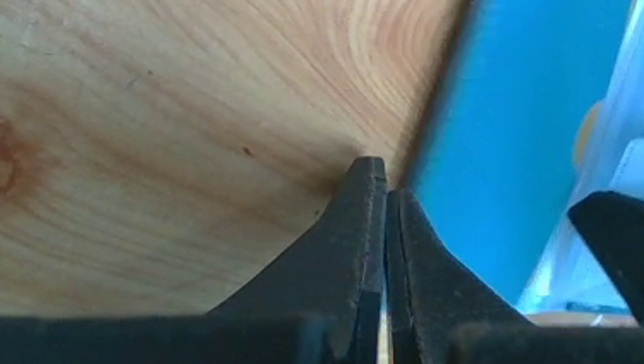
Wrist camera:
**Question:** In this picture, how far from the camera is the spot at column 76, row 150?
1. 2 inches
2. 4 inches
**Answer:** 2

**Question:** Tell me the distance from the camera to the spot at column 376, row 162.
1. 11 inches
2. 6 inches
**Answer:** 2

**Question:** Can you tell how far the spot at column 388, row 254 is from the camera?
1. 4 inches
2. 8 inches
**Answer:** 1

**Question:** How far is it from the spot at column 139, row 303 over to the spot at column 376, row 162?
1. 3 inches
2. 2 inches
**Answer:** 2

